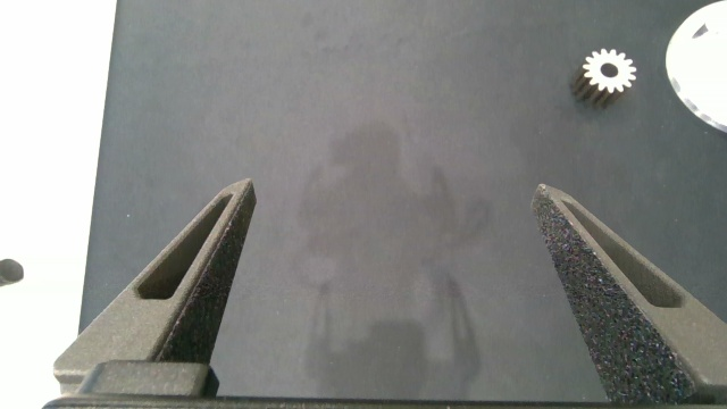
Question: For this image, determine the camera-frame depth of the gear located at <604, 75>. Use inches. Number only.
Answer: 12.7

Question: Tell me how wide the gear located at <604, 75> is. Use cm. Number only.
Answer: 3.9

